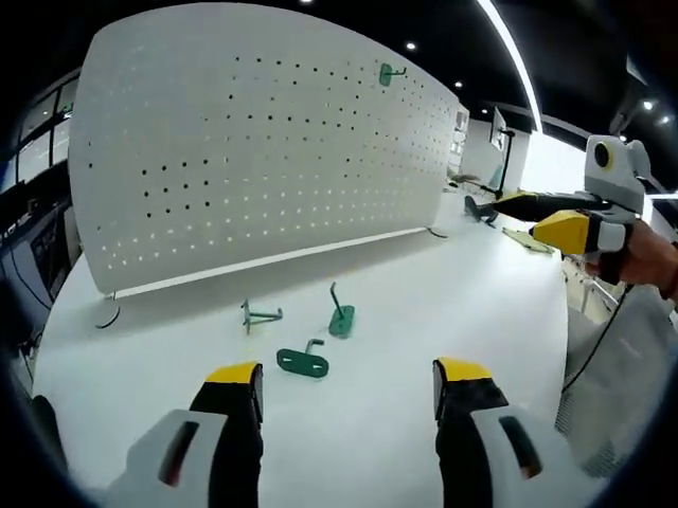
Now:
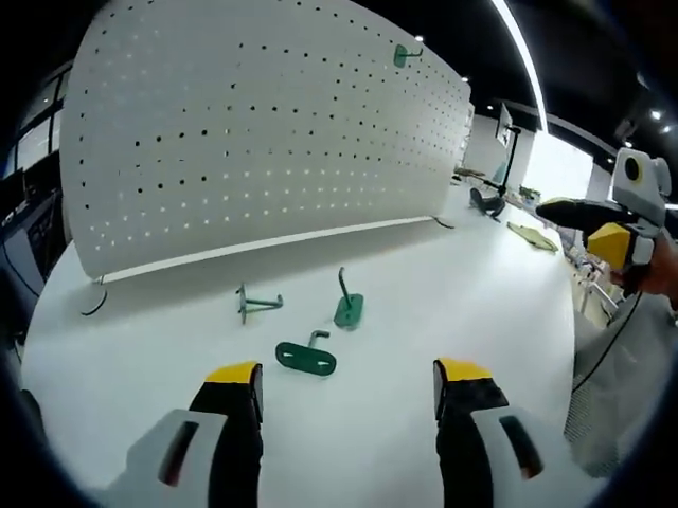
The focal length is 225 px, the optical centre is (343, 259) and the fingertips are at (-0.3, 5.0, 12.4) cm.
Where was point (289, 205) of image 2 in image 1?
[286, 225]
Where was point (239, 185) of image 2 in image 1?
[240, 209]
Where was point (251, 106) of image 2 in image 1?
[247, 135]
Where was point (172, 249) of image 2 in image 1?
[179, 267]
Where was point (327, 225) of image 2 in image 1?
[323, 242]
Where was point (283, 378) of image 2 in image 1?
[283, 381]
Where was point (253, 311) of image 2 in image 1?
[256, 323]
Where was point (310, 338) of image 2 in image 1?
[306, 346]
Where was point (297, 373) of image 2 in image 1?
[295, 375]
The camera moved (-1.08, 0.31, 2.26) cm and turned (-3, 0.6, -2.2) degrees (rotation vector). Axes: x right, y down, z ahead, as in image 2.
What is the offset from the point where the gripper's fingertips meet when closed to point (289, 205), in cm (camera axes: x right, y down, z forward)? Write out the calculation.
Match in image 1: (286, 225)
Lens distortion: small
With the camera's turn undone = (286, 225) rotated by (3, -0.6, 2.2) degrees = (285, 210)
Parallax in y = 210 − 205 = 5 px, too small to triangulate
Depth by eye ≈ 28.5 cm
Right of the camera ≈ -7.2 cm
Down from the camera ≈ -7.1 cm
Offset = (right, down, depth) − fingertips = (-7.2, -7.1, 28.5) − (-0.3, 5.0, 12.4) = (-6.9, -12.1, 16.1) cm
Would closing now pinch that exact spot? no
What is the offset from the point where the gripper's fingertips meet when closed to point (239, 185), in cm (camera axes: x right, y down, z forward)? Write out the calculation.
Match in image 1: (240, 209)
Lens distortion: too large to triangulate
Depth by eye ≈ 22.9 cm
Right of the camera ≈ -12.0 cm
Down from the camera ≈ -8.5 cm
Offset = (right, down, depth) − fingertips = (-12.0, -8.5, 22.9) − (-0.3, 5.0, 12.4) = (-11.7, -13.5, 10.5) cm
Would closing now pinch that exact spot? no
